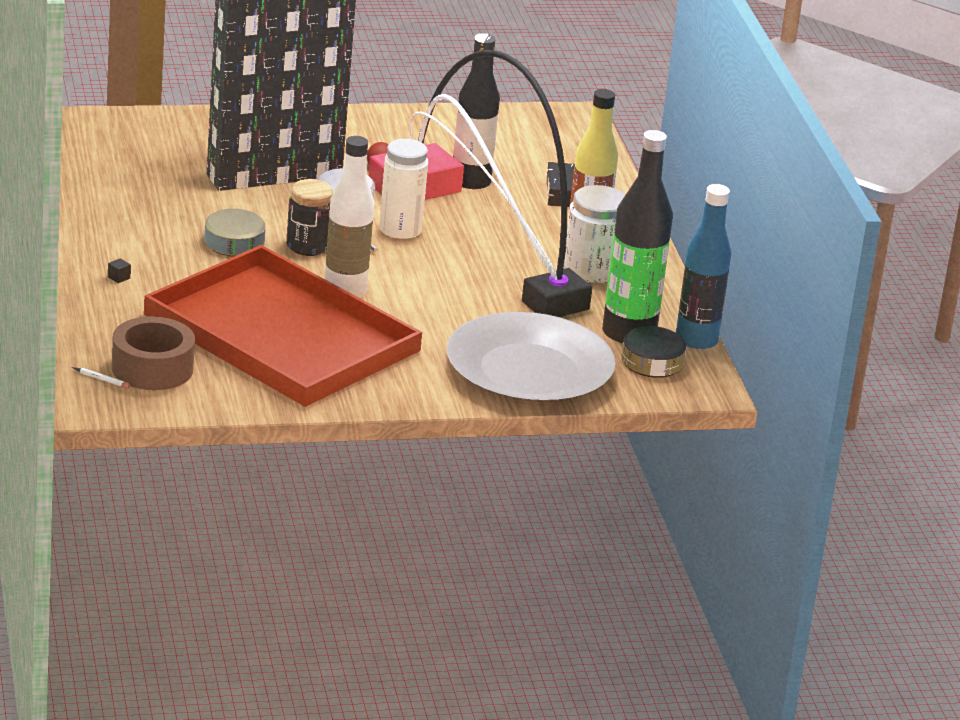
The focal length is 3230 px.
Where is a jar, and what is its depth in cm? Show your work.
Pixel: (403, 189)
Endpoints: (399, 239), (408, 139)
Size in pixels = √((408 − 399)² + (239 − 139)²) = 100 px
Actual size ≈ 14.5 cm
Distance = focal length × actual size ÷ size in pixels = 3230 × 14.5 ÷ 100 = 468.4 cm
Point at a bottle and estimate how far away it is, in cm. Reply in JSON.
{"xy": [480, 114], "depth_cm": 468.2}
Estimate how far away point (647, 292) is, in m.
4.361
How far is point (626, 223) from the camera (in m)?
4.315
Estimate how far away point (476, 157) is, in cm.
471.8
